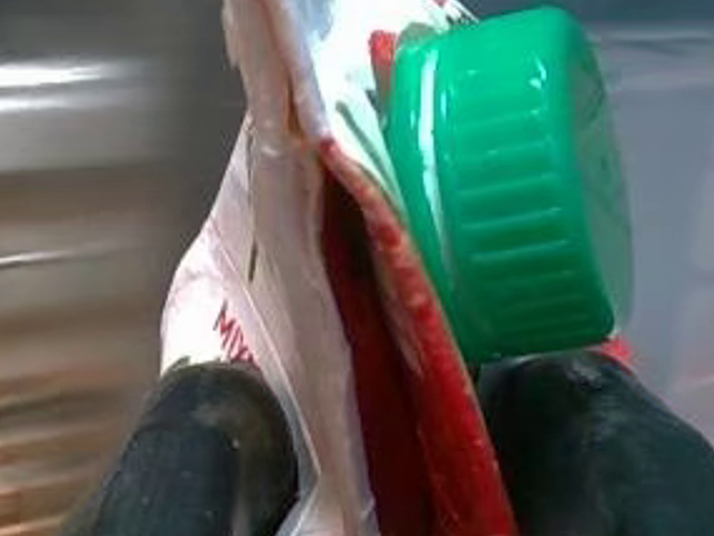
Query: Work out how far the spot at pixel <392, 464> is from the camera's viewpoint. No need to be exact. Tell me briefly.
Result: The camera is 78 mm from the spot at pixel <392, 464>.
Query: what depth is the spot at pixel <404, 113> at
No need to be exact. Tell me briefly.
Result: Close to 74 mm.
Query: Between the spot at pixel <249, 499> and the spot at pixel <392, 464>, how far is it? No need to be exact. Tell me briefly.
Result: They're about 12 mm apart.
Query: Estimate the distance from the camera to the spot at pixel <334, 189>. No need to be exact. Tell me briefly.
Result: About 70 mm.
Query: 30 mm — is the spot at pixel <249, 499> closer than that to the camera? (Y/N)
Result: N
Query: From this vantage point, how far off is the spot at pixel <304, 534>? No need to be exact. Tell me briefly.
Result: I'd estimate 77 mm.
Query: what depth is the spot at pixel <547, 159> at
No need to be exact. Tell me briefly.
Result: 71 mm.
